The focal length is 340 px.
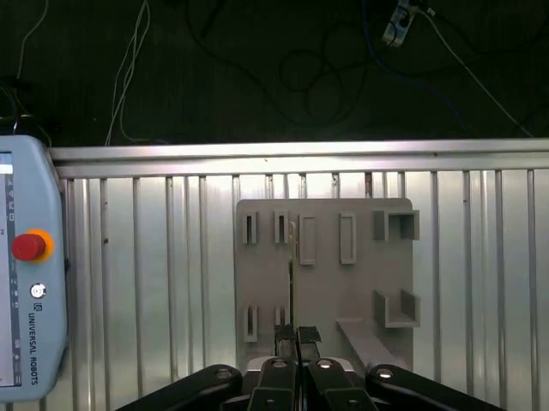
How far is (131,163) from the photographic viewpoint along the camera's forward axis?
0.411 metres

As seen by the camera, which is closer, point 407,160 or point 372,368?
point 372,368

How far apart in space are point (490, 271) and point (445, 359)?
4.69 inches

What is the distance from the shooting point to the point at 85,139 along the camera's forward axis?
1.227 m

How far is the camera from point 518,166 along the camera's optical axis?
0.409m

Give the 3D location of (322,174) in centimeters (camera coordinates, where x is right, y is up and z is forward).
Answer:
(6.0, 4.4, 40.9)

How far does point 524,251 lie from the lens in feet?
1.339

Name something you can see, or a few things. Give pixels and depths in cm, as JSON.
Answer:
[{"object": "ribbed table", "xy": [154, 274], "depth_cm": 40.5}, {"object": "grey holder plate", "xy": [326, 291], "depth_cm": 40.0}]

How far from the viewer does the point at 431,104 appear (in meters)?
1.239

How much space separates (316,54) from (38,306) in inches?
46.19

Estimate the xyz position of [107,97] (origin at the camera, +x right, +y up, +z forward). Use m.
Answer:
(-0.604, 0.415, 1.231)

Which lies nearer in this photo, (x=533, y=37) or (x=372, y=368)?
(x=372, y=368)

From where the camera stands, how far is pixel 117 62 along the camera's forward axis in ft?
4.050

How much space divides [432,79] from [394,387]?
1.376 metres

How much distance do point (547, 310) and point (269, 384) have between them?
1.509 feet

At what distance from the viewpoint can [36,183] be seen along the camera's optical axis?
372mm

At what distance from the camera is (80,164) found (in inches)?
16.10

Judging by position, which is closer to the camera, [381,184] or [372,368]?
[372,368]
